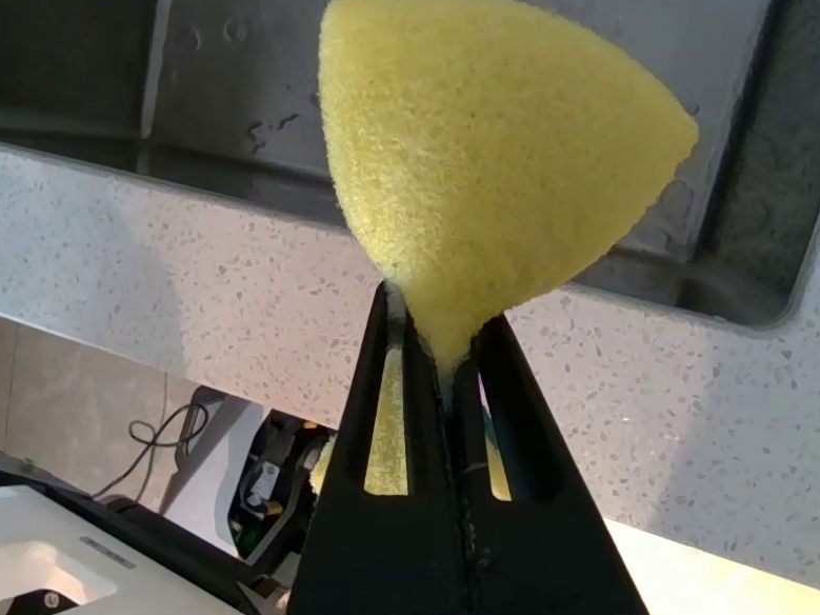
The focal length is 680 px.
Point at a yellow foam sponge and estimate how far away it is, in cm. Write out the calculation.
Position in the image: (508, 136)
Edge pixels: (346, 220), (590, 32)
Span in the image = √((590 - 346)² + (220 - 32)²) = 308 px
True span ≈ 5.0 cm
Depth = focal length × true span / span in the image = 680 × 5.0 / 308 = 11.0 cm
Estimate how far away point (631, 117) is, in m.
0.109
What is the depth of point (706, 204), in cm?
50.6
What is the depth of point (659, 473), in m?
0.313
